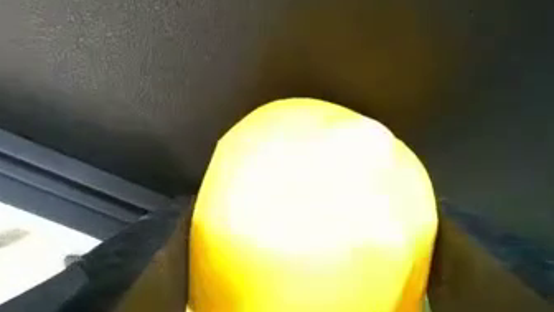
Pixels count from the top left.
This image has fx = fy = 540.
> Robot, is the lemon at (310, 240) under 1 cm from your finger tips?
no
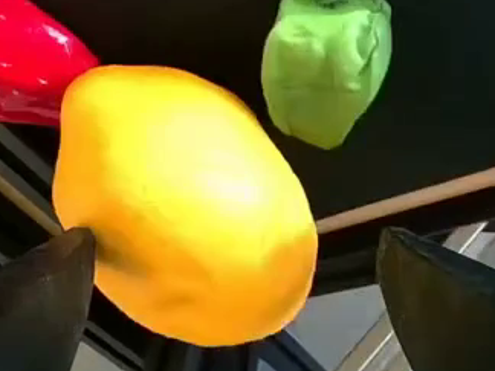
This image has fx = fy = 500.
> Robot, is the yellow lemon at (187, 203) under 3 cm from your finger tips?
yes
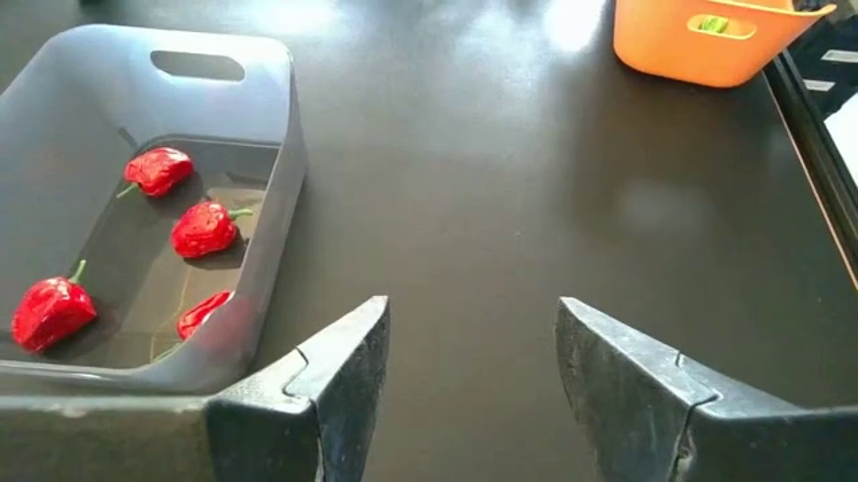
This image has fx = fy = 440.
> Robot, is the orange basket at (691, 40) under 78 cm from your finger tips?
yes
